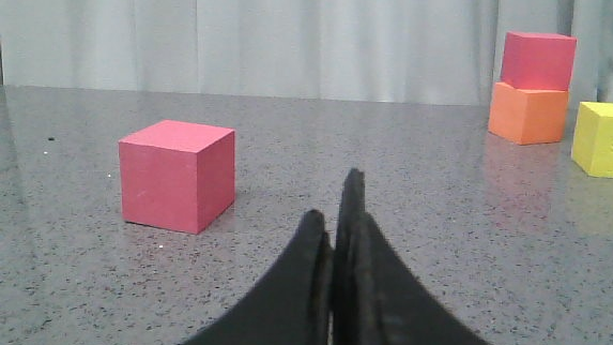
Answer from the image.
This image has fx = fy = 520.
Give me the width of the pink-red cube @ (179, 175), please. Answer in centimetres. Approximately 8.1 cm.
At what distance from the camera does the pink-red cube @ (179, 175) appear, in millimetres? Approximately 358 mm.
